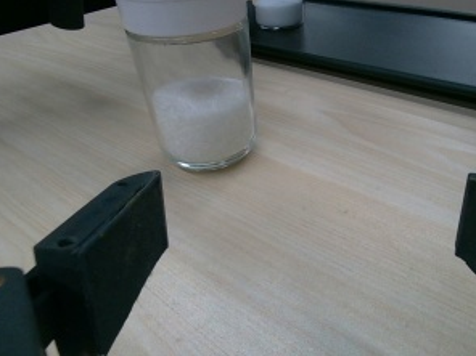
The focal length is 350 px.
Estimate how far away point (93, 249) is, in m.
0.062
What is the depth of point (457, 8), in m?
1.481
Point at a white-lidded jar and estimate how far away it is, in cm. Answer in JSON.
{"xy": [194, 83], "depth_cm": 16.6}
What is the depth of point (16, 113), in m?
0.271
